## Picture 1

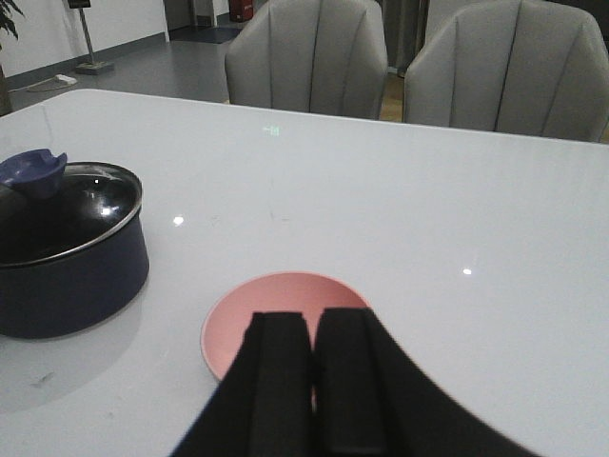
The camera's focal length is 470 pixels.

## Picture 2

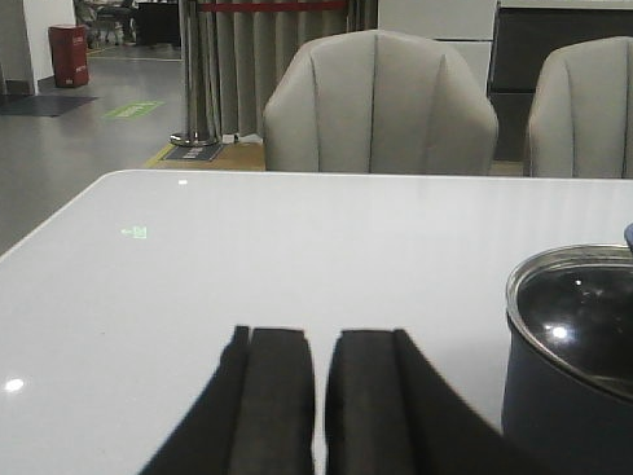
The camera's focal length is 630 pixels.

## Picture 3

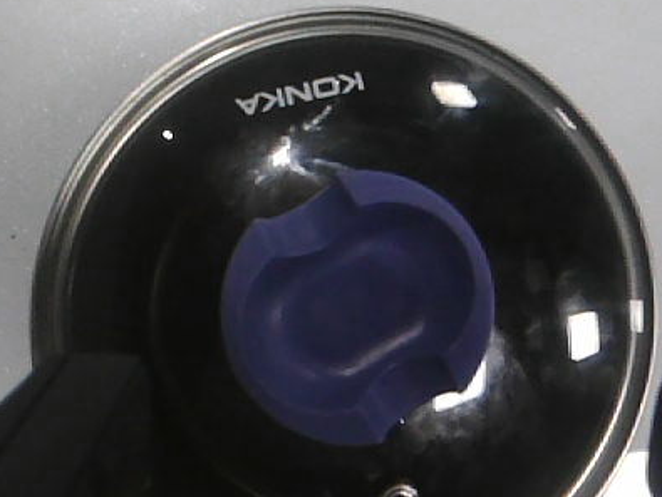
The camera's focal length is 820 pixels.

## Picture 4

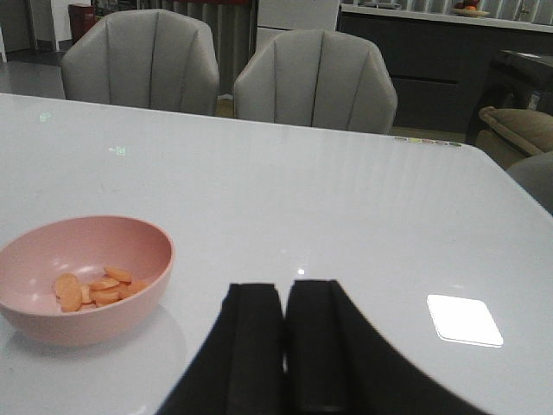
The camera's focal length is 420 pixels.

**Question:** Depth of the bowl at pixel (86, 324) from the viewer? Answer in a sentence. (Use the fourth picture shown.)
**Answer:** I'd estimate 28.1 cm.

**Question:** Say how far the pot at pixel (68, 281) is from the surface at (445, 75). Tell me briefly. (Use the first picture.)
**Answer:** Approximately 107.3 cm.

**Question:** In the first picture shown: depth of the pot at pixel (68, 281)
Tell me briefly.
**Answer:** Around 39.9 cm.

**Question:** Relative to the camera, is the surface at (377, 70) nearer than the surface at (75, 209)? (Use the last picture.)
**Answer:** nope

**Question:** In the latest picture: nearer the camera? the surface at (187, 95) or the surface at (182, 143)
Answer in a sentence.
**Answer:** The nearer one is the surface at (182, 143).

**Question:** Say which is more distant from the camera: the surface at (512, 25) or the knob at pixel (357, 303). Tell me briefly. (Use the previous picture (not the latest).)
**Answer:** Looks like the surface at (512, 25).

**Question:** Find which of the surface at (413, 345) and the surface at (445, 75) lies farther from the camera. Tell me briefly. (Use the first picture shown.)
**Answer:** the surface at (445, 75)

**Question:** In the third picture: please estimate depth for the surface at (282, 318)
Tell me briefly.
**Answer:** Approximately 18.5 cm.

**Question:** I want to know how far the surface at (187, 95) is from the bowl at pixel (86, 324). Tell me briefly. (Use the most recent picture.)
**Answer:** 114.0 cm or so.

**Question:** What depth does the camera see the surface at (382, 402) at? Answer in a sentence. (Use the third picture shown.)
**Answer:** The camera is 18.5 cm from the surface at (382, 402).

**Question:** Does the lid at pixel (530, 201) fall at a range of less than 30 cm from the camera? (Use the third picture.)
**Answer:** yep

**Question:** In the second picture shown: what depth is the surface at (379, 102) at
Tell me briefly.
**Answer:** About 139.1 cm.

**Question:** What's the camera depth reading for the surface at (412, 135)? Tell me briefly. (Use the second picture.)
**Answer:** Somewhere near 137.2 cm.

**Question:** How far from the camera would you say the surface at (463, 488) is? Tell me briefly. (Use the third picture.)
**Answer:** Maybe 22.4 cm.

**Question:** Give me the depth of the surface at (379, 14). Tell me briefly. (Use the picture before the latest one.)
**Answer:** Approximately 24.2 cm.

